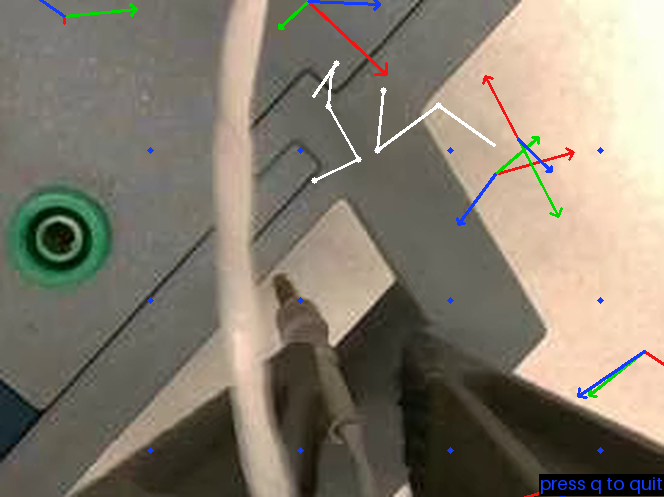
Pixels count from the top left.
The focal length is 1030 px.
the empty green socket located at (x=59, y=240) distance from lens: 14.4 cm
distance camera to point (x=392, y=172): 14.6 cm
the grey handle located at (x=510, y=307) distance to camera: 15.2 cm
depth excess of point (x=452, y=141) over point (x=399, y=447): 8.2 cm
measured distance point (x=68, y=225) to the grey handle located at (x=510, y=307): 6.5 cm
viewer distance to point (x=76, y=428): 14.9 cm
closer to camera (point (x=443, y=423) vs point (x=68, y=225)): point (x=443, y=423)
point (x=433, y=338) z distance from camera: 13.8 cm
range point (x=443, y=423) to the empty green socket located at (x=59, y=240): 6.2 cm
